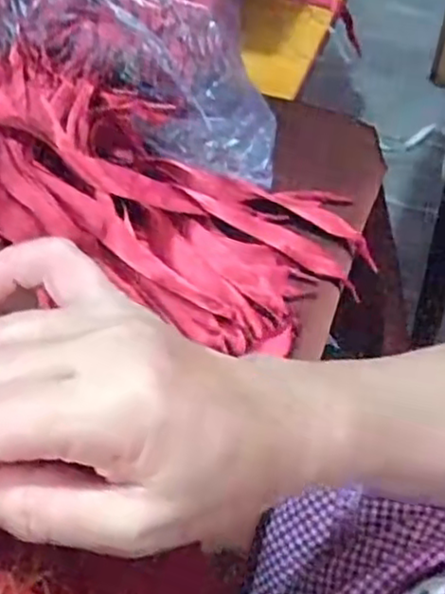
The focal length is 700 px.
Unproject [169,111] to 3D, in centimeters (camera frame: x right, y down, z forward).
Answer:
(-4.2, -14.4, 54.4)

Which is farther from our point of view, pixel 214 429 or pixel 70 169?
pixel 70 169

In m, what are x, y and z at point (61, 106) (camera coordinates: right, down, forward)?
(-0.126, -0.149, 0.546)

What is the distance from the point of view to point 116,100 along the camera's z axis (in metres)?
0.542

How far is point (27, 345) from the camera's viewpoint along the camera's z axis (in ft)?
0.729

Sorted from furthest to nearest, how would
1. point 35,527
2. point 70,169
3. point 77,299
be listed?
1. point 70,169
2. point 77,299
3. point 35,527

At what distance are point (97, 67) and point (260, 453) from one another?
17.49 inches

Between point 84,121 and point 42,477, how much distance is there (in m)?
0.381

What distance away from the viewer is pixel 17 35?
1.909 feet

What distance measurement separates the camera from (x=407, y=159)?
131.7cm

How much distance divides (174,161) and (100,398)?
364mm

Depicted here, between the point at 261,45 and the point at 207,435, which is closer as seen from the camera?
the point at 207,435

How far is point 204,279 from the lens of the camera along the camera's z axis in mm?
470

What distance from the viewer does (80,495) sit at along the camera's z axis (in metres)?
0.209

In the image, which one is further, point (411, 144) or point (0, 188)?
point (411, 144)

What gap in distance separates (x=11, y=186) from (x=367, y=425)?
13.51 inches

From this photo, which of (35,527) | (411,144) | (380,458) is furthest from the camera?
(411,144)

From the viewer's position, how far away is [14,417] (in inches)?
7.75

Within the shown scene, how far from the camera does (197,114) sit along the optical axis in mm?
535

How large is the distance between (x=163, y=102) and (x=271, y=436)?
373mm

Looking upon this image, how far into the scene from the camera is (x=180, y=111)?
54.4 centimetres

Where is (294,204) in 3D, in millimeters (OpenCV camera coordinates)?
(54, -69, 523)

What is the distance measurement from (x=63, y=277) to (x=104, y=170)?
260mm
